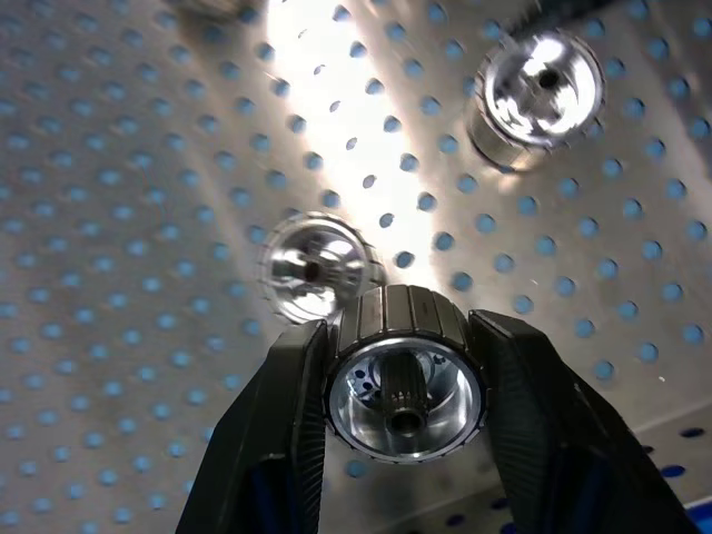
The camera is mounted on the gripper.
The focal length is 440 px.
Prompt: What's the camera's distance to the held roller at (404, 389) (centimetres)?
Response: About 8.7 centimetres

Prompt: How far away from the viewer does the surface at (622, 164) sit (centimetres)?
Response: About 16.0 centimetres

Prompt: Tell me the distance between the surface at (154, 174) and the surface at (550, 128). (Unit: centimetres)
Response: About 15.9 centimetres

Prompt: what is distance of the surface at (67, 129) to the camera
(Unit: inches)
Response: About 7.5 inches

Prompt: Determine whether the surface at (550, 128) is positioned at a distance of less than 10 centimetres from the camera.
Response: No

